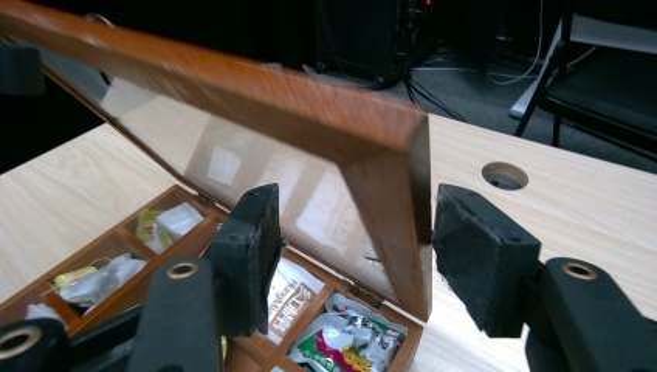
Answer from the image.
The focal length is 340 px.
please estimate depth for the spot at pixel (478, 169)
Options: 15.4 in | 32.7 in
15.4 in

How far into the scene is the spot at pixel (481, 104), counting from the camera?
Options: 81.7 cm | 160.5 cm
160.5 cm

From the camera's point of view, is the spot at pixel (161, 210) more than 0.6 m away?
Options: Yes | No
No

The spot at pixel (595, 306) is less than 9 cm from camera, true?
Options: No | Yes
Yes

